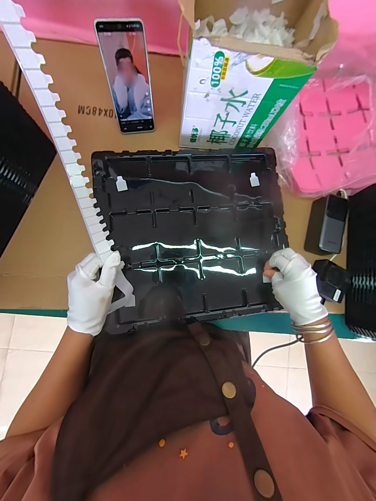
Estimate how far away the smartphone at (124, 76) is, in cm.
37.0
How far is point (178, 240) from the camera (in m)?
0.370
